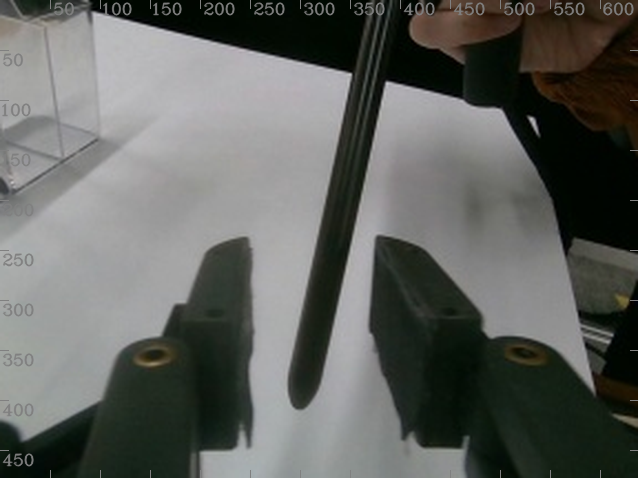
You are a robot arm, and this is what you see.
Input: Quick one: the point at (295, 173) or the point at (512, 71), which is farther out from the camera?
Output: the point at (295, 173)
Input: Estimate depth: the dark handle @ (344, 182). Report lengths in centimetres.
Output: 9.1 cm
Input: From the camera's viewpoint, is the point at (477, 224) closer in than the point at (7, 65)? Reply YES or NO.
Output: NO
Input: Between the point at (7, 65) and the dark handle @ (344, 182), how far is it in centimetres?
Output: 20.9 cm
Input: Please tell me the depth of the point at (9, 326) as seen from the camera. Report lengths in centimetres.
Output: 17.9 cm
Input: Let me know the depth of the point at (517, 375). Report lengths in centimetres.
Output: 6.9 cm
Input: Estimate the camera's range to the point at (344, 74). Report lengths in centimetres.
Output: 49.9 cm
